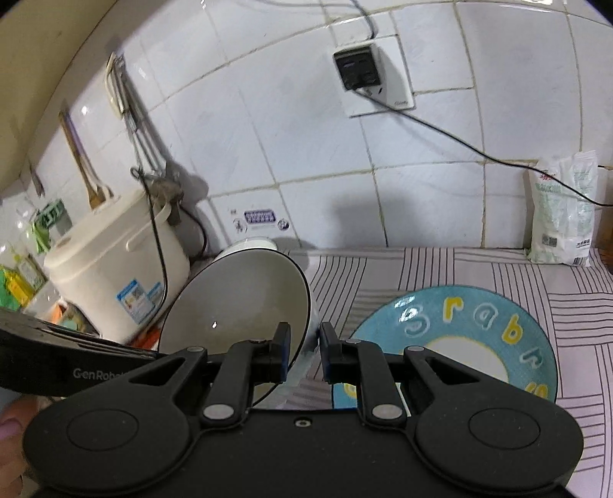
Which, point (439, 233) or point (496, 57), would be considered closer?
point (496, 57)

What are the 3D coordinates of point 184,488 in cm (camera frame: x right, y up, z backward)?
(-2.0, -3.7, -3.5)

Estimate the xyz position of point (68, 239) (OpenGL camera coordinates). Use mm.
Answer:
(-399, 46, -371)

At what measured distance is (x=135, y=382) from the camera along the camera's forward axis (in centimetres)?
6.7

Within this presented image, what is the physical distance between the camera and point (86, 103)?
1.473 ft

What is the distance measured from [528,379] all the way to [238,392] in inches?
9.84

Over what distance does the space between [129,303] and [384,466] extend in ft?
1.482

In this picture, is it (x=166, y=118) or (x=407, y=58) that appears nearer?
(x=407, y=58)

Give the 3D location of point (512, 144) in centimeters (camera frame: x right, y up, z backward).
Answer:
(28.9, 16.8, -28.8)

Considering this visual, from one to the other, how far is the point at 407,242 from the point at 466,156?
166 mm

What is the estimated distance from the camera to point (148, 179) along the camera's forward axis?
0.421m

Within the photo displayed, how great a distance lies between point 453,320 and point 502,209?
0.700ft

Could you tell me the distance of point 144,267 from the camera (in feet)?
1.351

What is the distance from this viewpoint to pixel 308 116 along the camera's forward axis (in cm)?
36.5

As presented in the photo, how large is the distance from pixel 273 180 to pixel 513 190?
37.3 cm

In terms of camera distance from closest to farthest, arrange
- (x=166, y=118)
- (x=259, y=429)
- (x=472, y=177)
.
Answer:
(x=259, y=429)
(x=472, y=177)
(x=166, y=118)

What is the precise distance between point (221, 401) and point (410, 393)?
5.6 centimetres

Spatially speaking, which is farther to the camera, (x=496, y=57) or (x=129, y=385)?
(x=496, y=57)

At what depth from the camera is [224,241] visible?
551 millimetres

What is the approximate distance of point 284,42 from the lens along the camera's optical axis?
0.304 meters

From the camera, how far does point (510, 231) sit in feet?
1.179

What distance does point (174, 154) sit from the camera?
463 mm

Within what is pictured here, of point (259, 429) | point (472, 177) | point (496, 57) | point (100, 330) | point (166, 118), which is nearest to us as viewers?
point (259, 429)
